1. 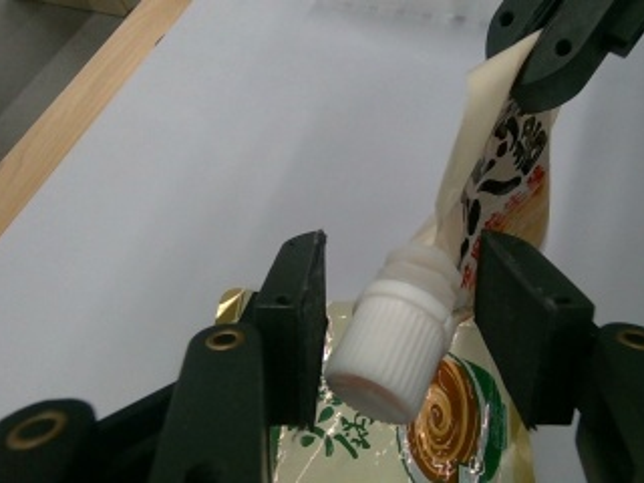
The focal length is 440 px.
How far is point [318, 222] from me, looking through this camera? about 30.0 cm
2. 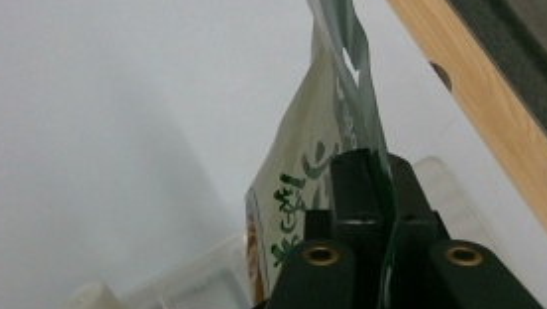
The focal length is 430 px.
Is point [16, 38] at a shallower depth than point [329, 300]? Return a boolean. false
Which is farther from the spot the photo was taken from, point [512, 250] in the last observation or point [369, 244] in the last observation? point [512, 250] in the last observation
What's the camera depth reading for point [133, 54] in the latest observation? about 37.4 cm
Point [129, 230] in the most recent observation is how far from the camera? about 32.3 cm
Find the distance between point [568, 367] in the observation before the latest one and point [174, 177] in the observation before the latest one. about 32.2 cm
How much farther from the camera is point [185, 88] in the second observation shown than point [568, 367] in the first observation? 29.8 cm
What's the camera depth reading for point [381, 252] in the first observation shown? about 28.0 cm
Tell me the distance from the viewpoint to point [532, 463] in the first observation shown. about 20.7 cm
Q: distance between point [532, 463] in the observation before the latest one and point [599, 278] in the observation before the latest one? about 11.2 cm
